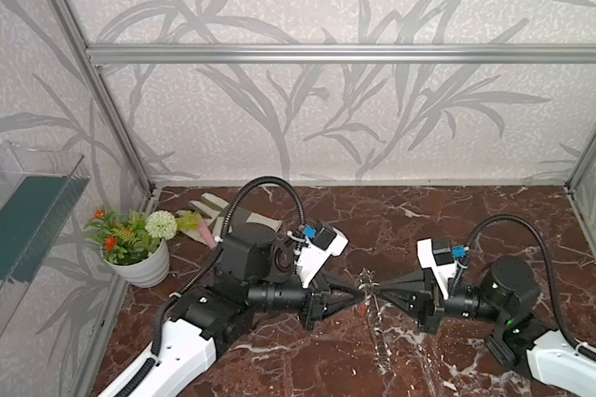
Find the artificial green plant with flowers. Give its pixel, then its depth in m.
(128, 237), 0.884 m
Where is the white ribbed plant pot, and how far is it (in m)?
(150, 271), 0.978 m
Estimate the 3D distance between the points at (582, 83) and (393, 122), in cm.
45.1
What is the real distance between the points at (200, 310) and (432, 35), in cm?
75.8
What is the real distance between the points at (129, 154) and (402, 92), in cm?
71.2
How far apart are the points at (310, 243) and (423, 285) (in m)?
0.182
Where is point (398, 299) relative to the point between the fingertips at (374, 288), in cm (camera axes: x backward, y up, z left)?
-0.4, -1.7, -3.8
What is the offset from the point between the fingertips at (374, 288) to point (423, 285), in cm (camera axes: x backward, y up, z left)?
3.3, 0.9, -7.0
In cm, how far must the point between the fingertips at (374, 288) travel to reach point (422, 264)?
10.2
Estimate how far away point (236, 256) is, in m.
0.570
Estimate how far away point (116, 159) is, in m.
1.134
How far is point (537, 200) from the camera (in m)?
1.216
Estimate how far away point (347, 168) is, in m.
1.245
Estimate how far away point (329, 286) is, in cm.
65.1
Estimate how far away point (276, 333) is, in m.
0.958
